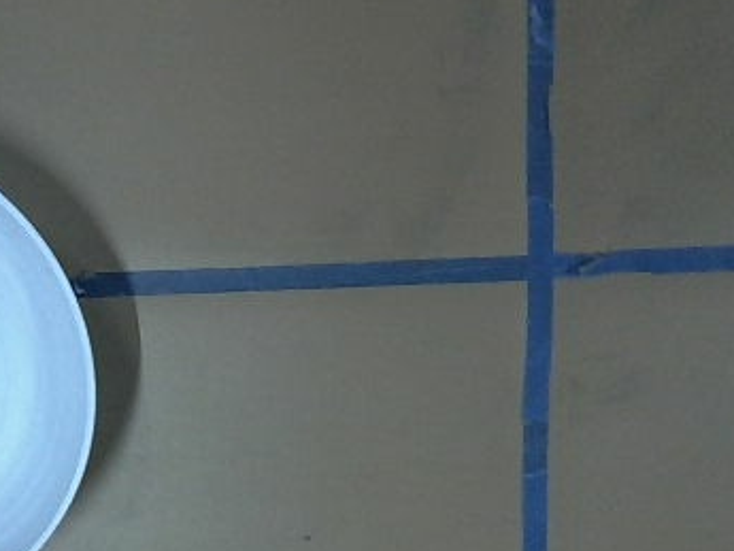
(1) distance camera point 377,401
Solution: Roughly 39.7cm.
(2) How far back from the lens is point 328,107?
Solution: Roughly 38.2cm.
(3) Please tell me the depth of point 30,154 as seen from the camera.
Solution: Roughly 37.7cm.
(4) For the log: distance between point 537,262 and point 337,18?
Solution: Roughly 12.0cm.
